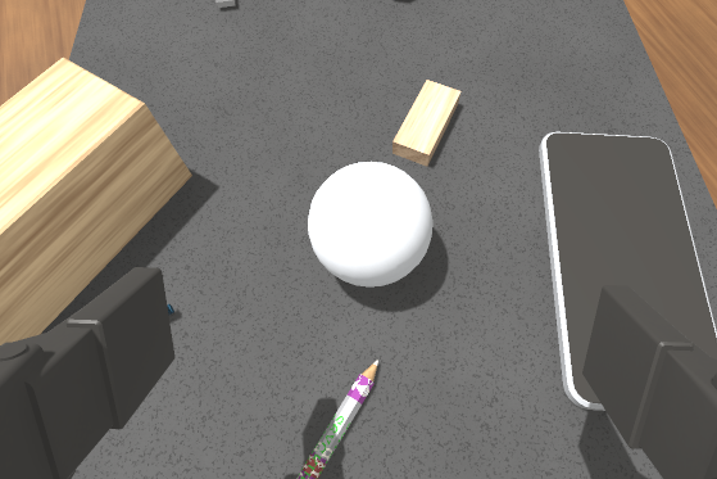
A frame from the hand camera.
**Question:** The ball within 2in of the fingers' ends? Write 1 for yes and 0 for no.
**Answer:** 0

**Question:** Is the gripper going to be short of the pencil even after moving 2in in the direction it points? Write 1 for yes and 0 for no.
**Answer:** 0

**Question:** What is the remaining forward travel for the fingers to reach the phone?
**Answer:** Around 4.5in

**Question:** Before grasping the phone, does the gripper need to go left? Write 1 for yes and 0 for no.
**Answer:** 0

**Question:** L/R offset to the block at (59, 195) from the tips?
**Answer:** Left 5.2in

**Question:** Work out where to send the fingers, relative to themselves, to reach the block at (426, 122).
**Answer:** Right 0.9in, then up 1.3in, then forward 6.4in

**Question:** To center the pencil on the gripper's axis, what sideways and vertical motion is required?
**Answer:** Left 1.1in, then down 3.5in

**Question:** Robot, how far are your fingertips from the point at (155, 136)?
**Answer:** Around 6.4in

